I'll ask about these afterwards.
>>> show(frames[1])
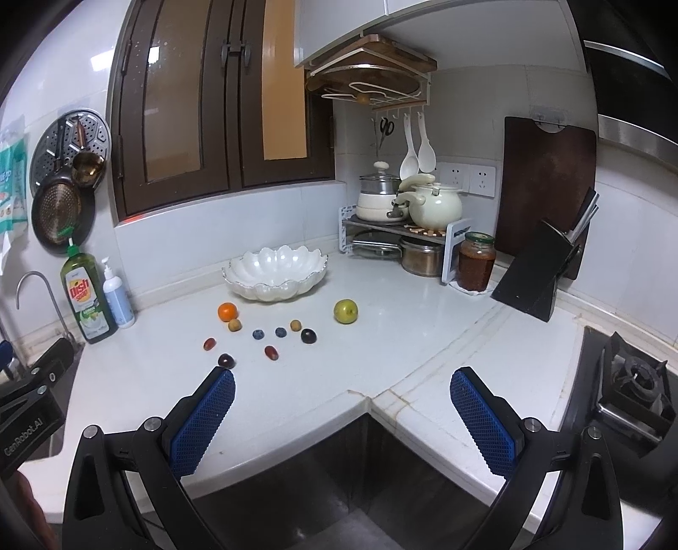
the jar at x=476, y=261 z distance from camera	588 mm
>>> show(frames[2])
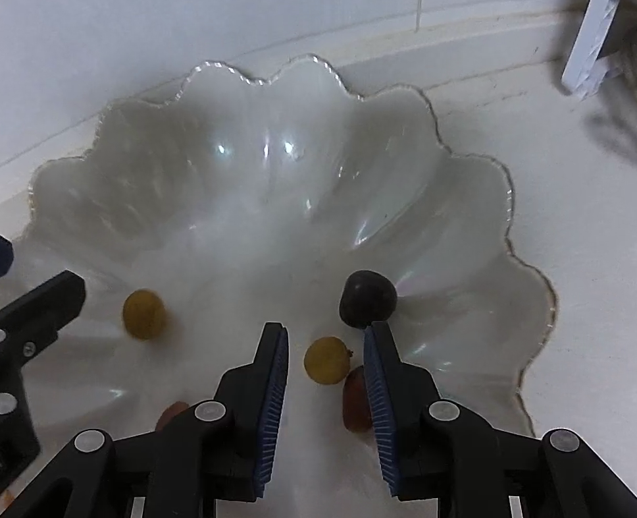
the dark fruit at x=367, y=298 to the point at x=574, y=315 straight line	128 mm
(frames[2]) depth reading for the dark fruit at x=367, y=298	194 mm
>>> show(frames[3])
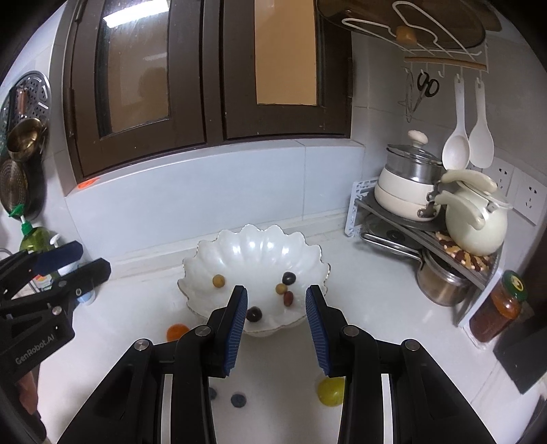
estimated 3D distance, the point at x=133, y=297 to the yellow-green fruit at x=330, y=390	438 mm
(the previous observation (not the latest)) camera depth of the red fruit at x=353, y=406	181 mm
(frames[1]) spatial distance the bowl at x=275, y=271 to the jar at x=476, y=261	558 mm
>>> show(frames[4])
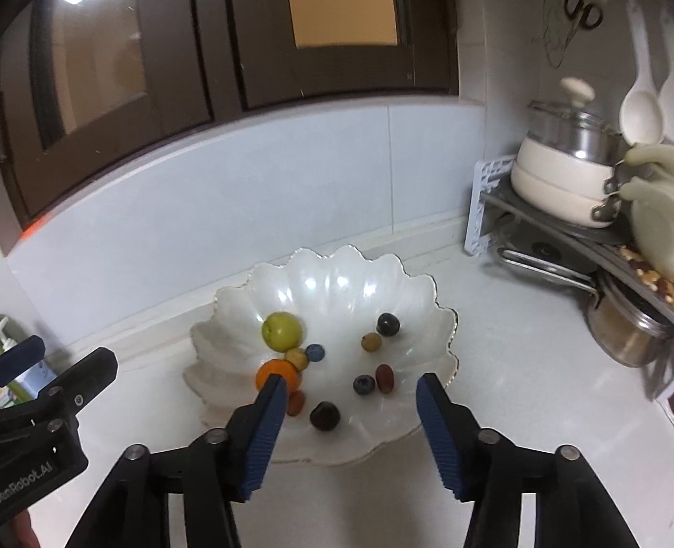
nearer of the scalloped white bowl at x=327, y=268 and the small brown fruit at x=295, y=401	the small brown fruit
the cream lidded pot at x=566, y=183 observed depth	260 mm
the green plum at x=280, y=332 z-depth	314 mm
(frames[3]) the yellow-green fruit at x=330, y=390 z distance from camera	214 mm
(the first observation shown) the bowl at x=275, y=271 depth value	756 mm
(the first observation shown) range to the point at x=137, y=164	502 mm
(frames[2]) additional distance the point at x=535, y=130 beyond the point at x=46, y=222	55 mm
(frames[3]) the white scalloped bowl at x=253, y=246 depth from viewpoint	488 mm
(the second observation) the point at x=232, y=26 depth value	211 mm
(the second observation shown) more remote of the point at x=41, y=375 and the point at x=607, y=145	the point at x=607, y=145
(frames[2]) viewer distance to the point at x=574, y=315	203 mm
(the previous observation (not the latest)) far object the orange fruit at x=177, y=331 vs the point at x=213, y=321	the orange fruit at x=177, y=331
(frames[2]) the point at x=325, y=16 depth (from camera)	224 mm
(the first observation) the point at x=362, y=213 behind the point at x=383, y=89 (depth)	270 mm
